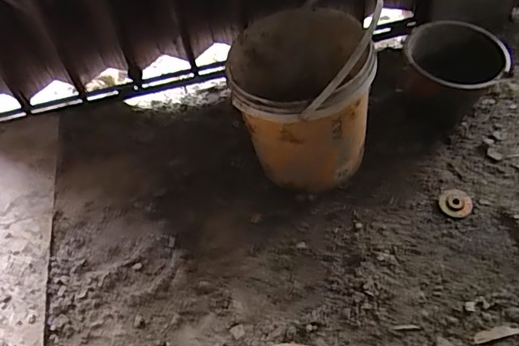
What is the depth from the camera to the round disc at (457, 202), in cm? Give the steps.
Edge pixels: (437, 203), (473, 203)
Actual size across the line of sight: about 8.2 cm
Size in pixels = 473 - 437 = 36 px
Focal length: about 470 px
Depth = focal length * actual size / size in pixels = 470 * 8.2 / 36 = 107.1 cm
